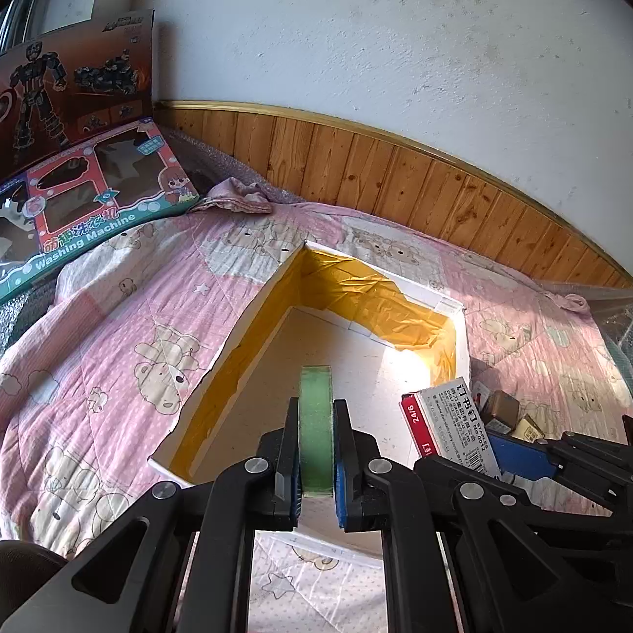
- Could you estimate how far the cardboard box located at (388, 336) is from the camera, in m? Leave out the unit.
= 0.420
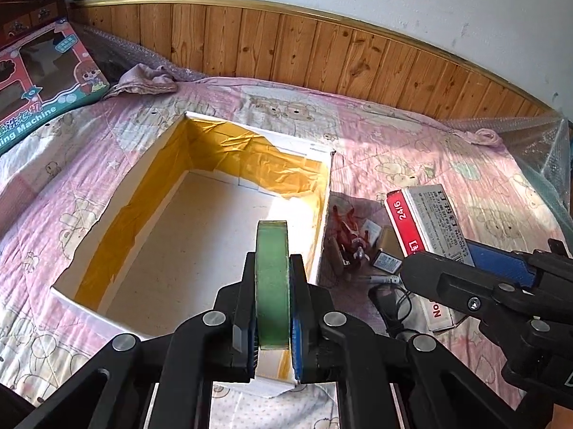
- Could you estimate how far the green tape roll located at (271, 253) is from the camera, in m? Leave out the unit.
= 0.093
